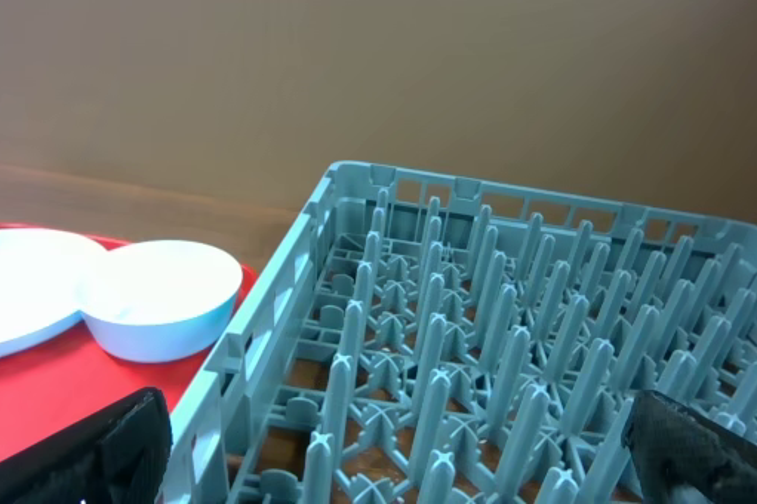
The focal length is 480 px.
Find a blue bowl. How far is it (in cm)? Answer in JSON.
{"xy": [160, 300], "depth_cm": 36.8}
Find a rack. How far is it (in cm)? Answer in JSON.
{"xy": [553, 357], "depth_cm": 37.3}
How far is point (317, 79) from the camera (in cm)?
57.6
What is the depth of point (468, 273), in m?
0.499
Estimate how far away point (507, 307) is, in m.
0.368
